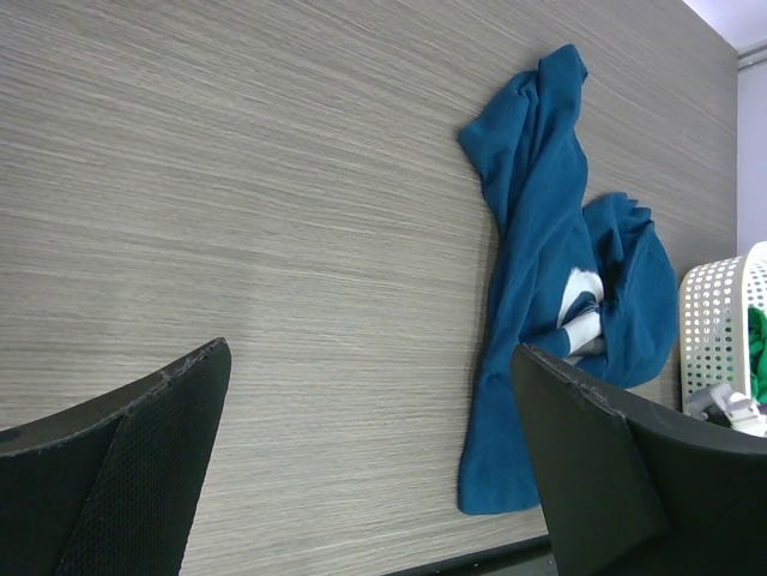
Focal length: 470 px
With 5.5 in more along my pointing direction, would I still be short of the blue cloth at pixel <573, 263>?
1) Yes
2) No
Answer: 1) Yes
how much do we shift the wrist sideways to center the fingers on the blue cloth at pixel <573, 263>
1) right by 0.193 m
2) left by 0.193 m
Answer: 1) right by 0.193 m
